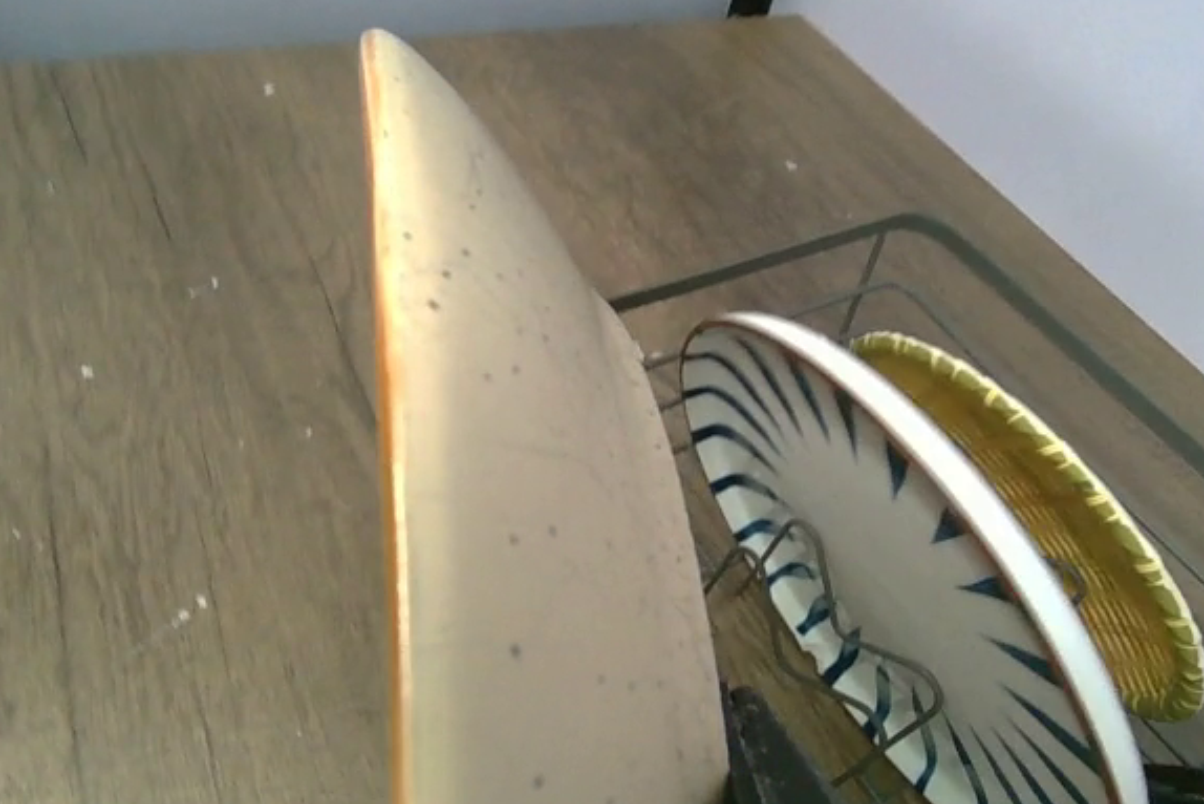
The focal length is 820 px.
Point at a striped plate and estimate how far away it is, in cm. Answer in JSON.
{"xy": [1026, 760], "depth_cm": 22.8}
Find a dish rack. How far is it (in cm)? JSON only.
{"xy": [882, 294], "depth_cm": 53.4}
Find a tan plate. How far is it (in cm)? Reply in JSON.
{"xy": [1137, 618], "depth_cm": 25.7}
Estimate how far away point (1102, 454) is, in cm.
48.1
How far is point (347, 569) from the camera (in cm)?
34.7
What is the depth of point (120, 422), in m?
0.37
